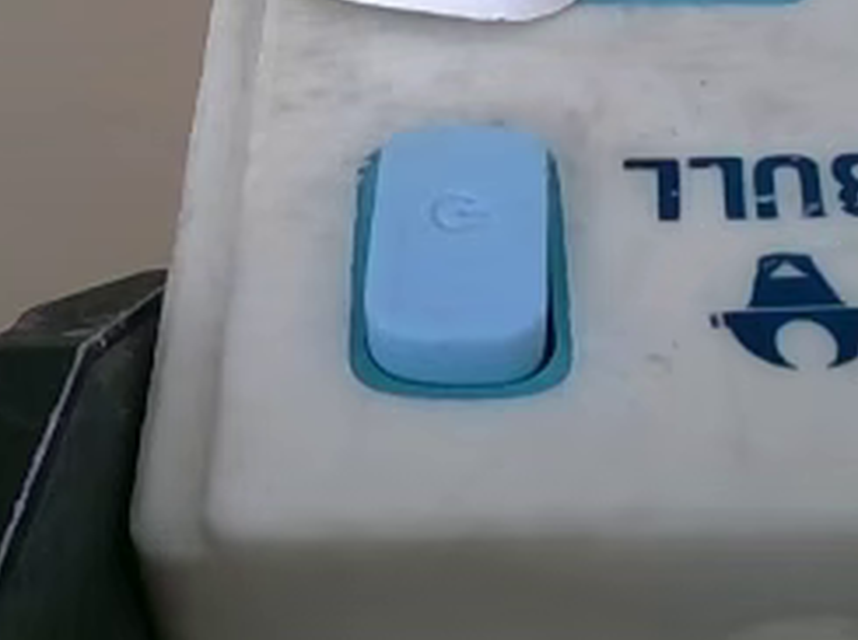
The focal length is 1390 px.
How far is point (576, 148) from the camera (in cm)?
9.0
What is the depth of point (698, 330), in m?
0.081
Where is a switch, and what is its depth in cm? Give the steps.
Location: (453, 264)
Edges: (357, 255), (560, 262)
Size in pixels = √((560 − 357)² + (262 − 255)²) = 203 px
Real size ≈ 1.2 cm
Distance = focal length × real size / size in pixels = 1390 × 1.2 / 203 = 8.2 cm
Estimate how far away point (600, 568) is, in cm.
7.3
